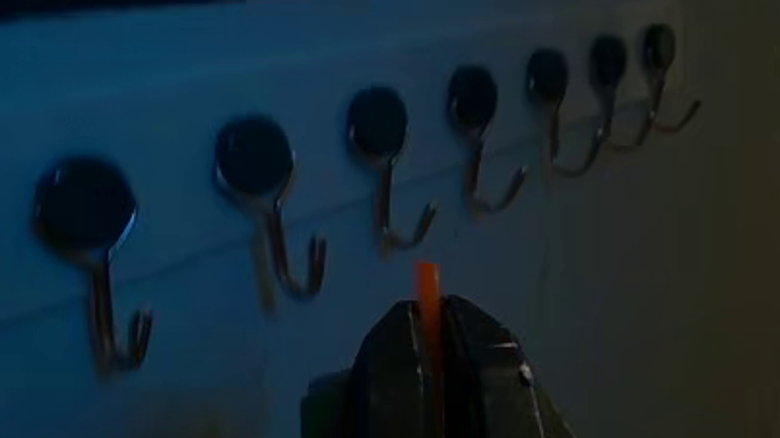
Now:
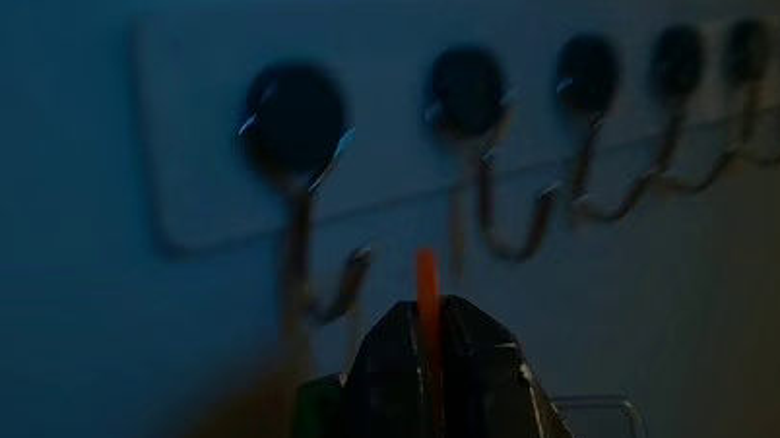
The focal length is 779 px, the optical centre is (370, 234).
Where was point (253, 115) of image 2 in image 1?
[43, 205]
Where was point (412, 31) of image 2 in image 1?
[194, 111]
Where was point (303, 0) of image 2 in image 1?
[82, 101]
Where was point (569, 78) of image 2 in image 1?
[359, 127]
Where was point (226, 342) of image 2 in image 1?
[42, 396]
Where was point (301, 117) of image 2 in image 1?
[90, 200]
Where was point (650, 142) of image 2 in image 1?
[455, 170]
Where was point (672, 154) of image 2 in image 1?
[479, 177]
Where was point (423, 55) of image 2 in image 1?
[208, 129]
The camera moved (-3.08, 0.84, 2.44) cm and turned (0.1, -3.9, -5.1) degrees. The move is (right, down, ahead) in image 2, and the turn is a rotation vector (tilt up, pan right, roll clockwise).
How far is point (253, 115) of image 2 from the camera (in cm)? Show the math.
In image 1: (43, 205)
Lens distortion: small
Corrected for the turn = (43, 205) rotated by (-0.1, 3.9, 5.1) degrees = (107, 181)
Disparity in x = 107 - 253 = -146 px
Pixels from centre = 107 - 370 = -263 px
Depth = (focal length * move right - pixels from centre * move ahead) / disparity = (779 * (-3.08) - (-263) * 2.44) / (-146) = (-2399.32 - (-641.72)) / (-146) = -1757.6 / (-146) = 12.0 cm
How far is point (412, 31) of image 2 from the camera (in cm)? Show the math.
In image 1: (194, 111)
Lens distortion: small
Corrected for the turn = (194, 111) rotated by (-0.1, 3.9, 5.1) degrees = (260, 101)
Disparity in x = 260 - 412 = -152 px
Pixels from centre = 260 - 370 = -110 px
Depth = (focal length * move right - pixels from centre * move ahead) / disparity = (779 * (-3.08) - (-110) * 2.44) / (-152) = (-2399.32 - (-268.4)) / (-152) = -2130.92 / (-152) = 14.0 cm
